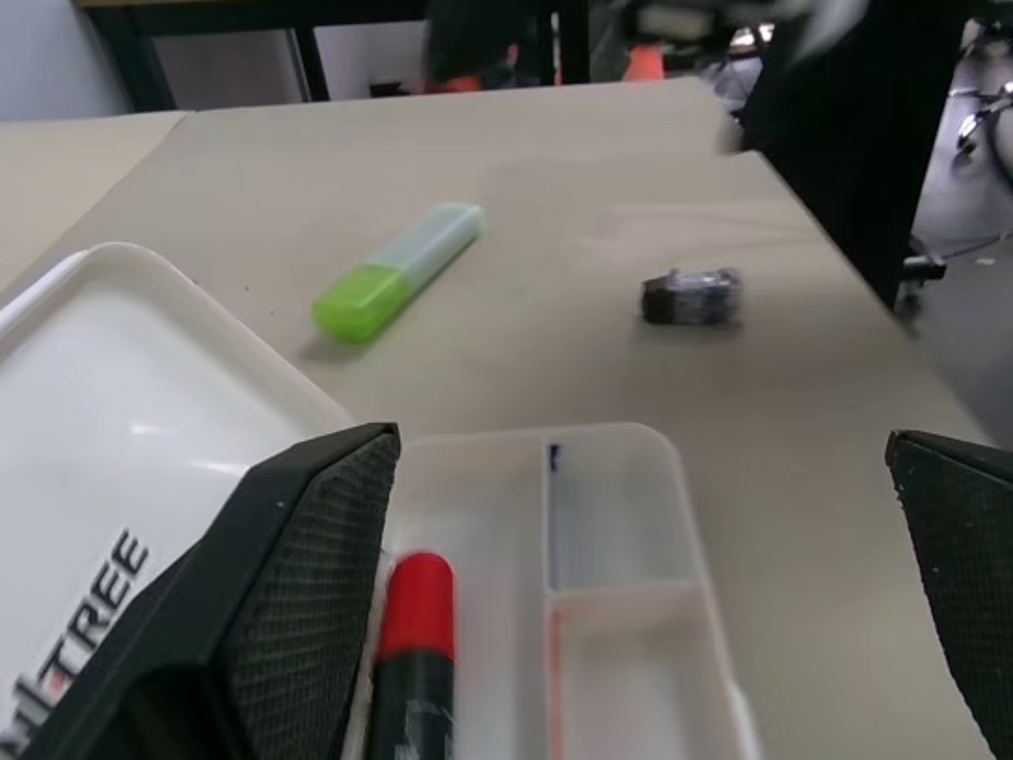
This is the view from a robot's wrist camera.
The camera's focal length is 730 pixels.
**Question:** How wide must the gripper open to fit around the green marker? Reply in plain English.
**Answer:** The width across the green marker works out to 24 mm.

